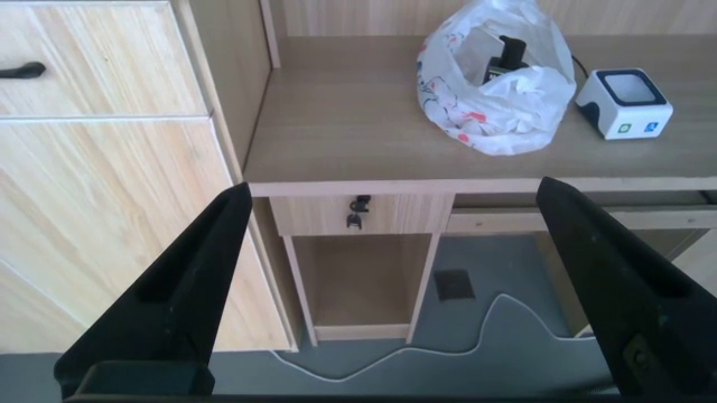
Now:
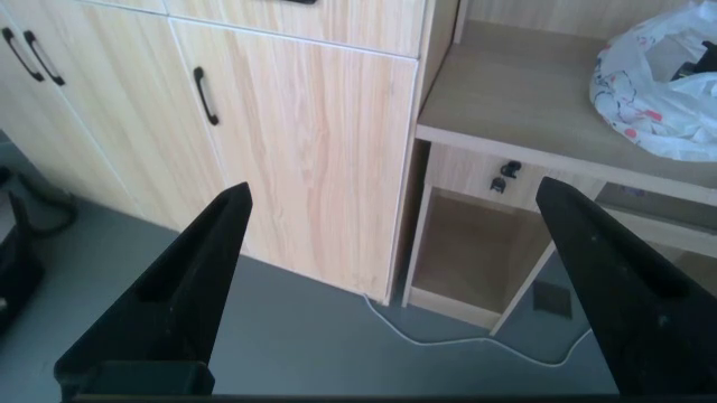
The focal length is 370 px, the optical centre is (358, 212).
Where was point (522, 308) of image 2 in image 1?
[427, 307]
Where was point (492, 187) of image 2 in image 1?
[349, 224]
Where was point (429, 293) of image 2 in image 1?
[335, 327]
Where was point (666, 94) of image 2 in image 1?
[481, 97]
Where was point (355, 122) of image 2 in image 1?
[170, 195]
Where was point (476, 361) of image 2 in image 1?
[399, 376]
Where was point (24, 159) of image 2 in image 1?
out of view
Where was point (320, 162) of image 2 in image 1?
[152, 244]
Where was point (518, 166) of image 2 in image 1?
[367, 199]
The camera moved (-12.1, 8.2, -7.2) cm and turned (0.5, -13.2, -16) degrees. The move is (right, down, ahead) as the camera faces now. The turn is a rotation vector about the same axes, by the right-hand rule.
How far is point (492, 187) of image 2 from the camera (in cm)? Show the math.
Same point in image 1: (349, 224)
Lens distortion: small
Without the rotation = (349, 224) rotated by (-0.5, 13.2, 16) degrees = (431, 237)
Shift in x = 431 - 492 = -61 px
Pixels from centre = 431 - 358 = 73 px
Depth = (focal length * move right - pixels from centre * move ahead) / shift = (370 * (-12.1) - 73 * (-7.2)) / (-61) = (-4477 - (-525.6)) / (-61) = -3951.4 / (-61) = 64.8 cm
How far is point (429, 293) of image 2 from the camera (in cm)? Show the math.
Same point in image 1: (335, 327)
Lens distortion: small
Without the rotation = (335, 327) rotated by (-0.5, 13.2, 16) degrees = (388, 332)
Shift in x = 388 - 429 = -41 px
Pixels from centre = 388 - 358 = 30 px
Depth = (focal length * move right - pixels from centre * move ahead) / shift = (370 * (-12.1) - 30 * (-7.2)) / (-41) = (-4477 - (-216)) / (-41) = -4261 / (-41) = 103.9 cm
